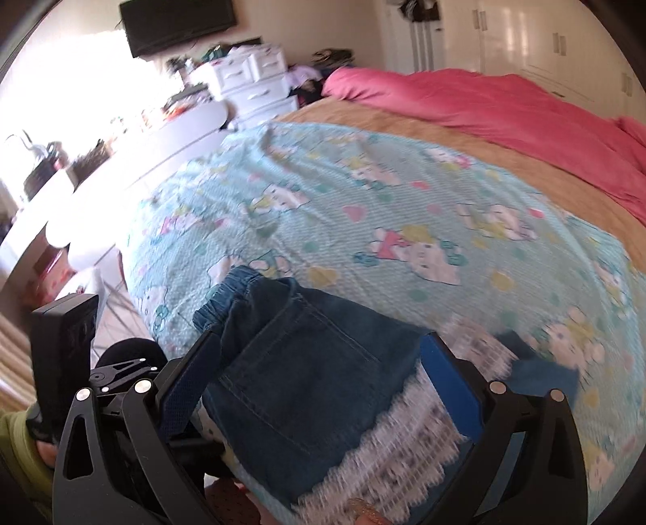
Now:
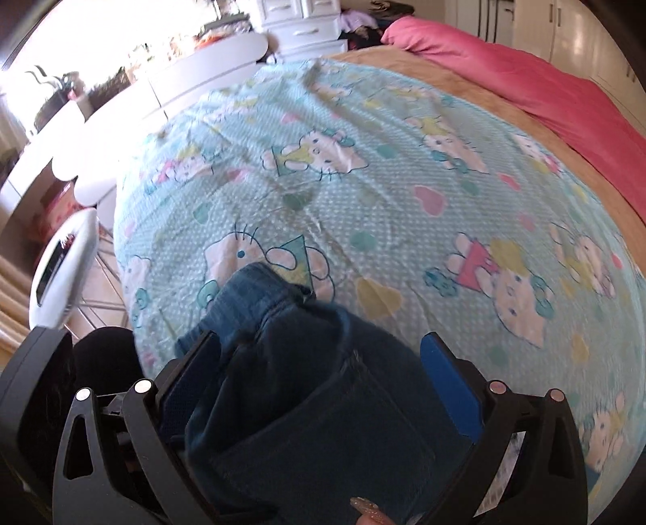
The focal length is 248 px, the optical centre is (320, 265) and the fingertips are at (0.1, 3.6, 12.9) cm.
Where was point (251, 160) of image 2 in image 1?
[230, 211]
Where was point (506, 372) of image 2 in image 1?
[429, 305]
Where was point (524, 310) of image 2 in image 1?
[435, 264]
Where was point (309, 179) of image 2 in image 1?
[273, 217]
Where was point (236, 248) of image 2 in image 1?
[229, 264]
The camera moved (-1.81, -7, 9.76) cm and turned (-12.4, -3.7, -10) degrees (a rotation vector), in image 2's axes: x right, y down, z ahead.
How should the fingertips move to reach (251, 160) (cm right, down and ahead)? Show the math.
Match in image 1: (230, 211)
Lens distortion: too large to triangulate
Depth by eye ≈ 27.7 cm
Right of the camera ≈ -8.5 cm
Down from the camera ≈ -13.0 cm
Offset = (right, down, depth) − fingertips = (-8.5, -13.0, 27.7) − (0.1, 3.6, 12.9) = (-8.6, -16.6, 14.8) cm
Between the fingers? no
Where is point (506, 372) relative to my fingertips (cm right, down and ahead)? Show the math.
Match in image 1: (429, 305)
Lens distortion: too large to triangulate
Depth by eye ≈ 13.3 cm
Right of the camera ≈ 13.8 cm
Down from the camera ≈ 8.0 cm
Offset = (right, down, depth) − fingertips = (13.8, 8.0, 13.3) − (0.1, 3.6, 12.9) = (13.7, 4.4, 0.4) cm
Between the fingers? no
